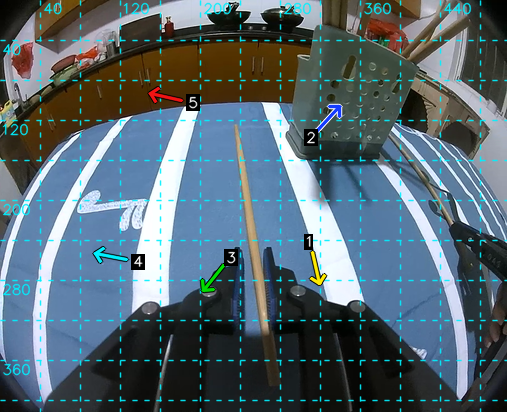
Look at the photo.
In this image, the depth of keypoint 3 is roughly 3.1 in.
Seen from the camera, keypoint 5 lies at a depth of 40.6 in.
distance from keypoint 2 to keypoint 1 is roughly 6.2 in
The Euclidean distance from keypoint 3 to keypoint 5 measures 56.1 in.
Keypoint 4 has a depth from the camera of 4.7 in.
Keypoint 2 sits 6.2 in from the camera.
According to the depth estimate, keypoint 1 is 4.6 in from the camera.
